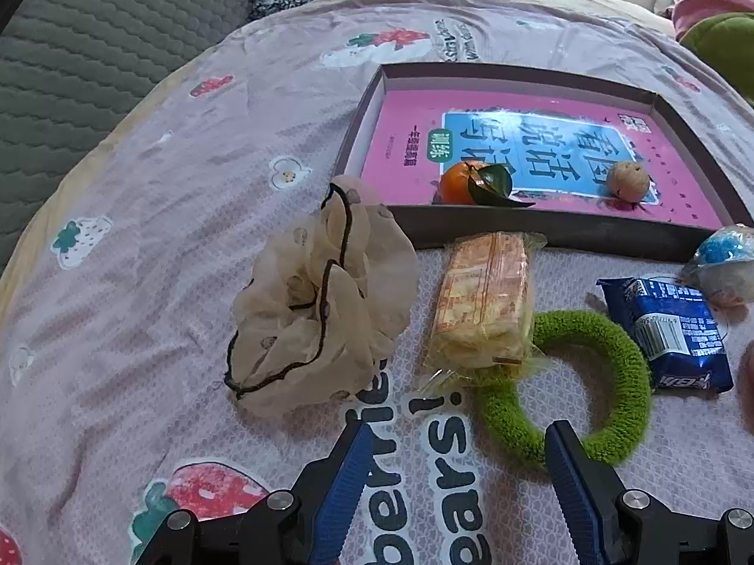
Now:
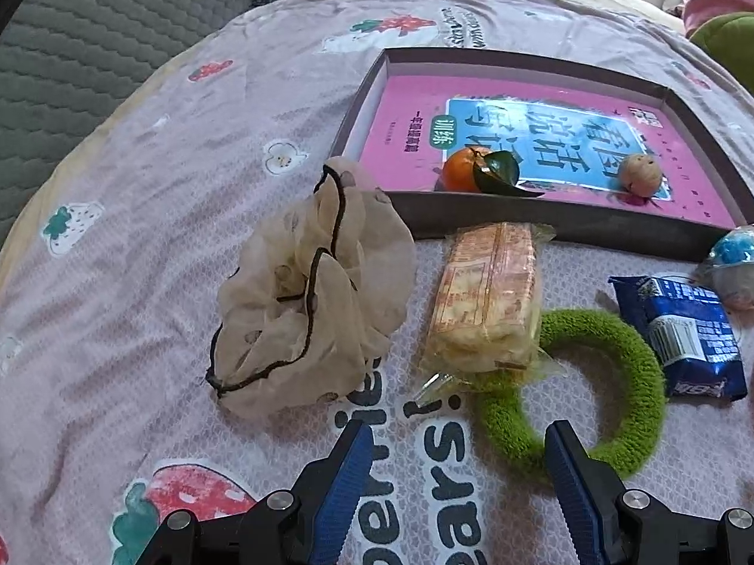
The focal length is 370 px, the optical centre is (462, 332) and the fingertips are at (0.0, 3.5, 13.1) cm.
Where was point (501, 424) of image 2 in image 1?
[499, 415]
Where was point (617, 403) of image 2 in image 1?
[606, 396]
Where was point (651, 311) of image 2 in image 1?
[637, 310]
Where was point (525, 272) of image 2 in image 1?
[518, 277]
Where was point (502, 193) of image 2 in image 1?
[496, 204]
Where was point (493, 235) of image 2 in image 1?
[489, 244]
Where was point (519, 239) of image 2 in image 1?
[513, 247]
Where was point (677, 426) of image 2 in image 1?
[665, 417]
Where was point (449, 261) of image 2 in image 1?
[449, 268]
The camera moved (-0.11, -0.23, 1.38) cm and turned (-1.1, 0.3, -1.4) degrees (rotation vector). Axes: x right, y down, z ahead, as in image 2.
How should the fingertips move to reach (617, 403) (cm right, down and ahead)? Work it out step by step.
In image 1: (606, 396)
Lens distortion: too large to triangulate
Depth by eye ~ 14.8 cm
Right of the camera ~ 6.7 cm
Down from the camera ~ 3.1 cm
Offset = (right, down, depth) - fingertips = (6.7, 3.1, 14.8) - (0.0, 3.5, 13.1) = (6.7, -0.4, 1.7) cm
Between the fingers? no
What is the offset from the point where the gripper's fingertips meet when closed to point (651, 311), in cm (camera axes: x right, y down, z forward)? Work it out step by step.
In image 1: (637, 310)
Lens distortion: too large to triangulate
Depth by eye ~ 15.0 cm
Right of the camera ~ 8.5 cm
Down from the camera ~ -0.9 cm
Offset = (right, down, depth) - fingertips = (8.5, -0.9, 15.0) - (0.0, 3.5, 13.1) = (8.5, -4.4, 1.9) cm
Between the fingers? no
